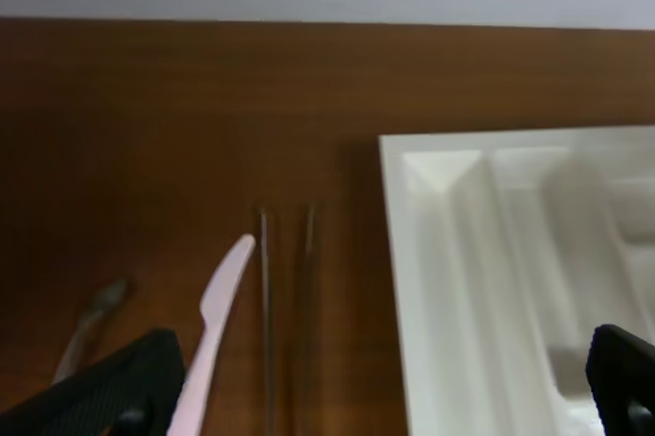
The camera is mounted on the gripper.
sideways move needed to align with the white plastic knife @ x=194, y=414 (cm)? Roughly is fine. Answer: Should be 13 centimetres left.
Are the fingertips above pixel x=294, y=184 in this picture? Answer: No.
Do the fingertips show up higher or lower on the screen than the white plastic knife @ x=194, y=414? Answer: In the camera image, the fingertips appear higher than the white plastic knife @ x=194, y=414.
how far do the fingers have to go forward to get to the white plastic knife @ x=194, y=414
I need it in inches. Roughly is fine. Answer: Roughly 5 inches ahead of the tips.
